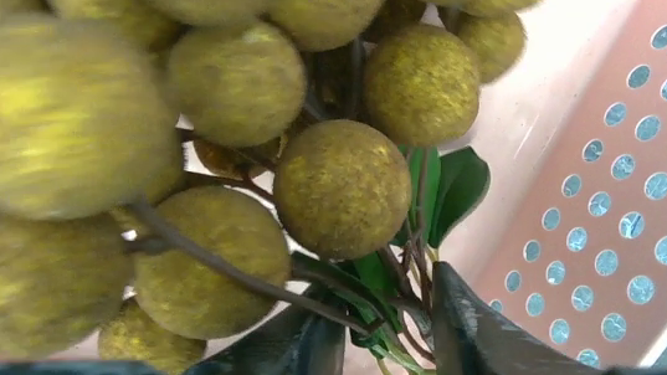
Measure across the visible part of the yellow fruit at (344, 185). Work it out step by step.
True span ~ 2.6 cm
Endpoints: (312, 249), (372, 130)
Span in pixels = sqrt((372 - 312)**2 + (249 - 130)**2) = 133 px
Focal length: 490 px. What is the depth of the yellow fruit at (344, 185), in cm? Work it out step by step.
Distance = focal length * true span / span in pixels = 490 * 2.6 / 133 = 9.6 cm
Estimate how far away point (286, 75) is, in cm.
8.2
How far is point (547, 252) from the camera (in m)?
0.186
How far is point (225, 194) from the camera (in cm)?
8.9
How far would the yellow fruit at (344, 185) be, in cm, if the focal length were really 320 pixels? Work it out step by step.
Distance = focal length * true span / span in pixels = 320 * 2.6 / 133 = 6.3 cm
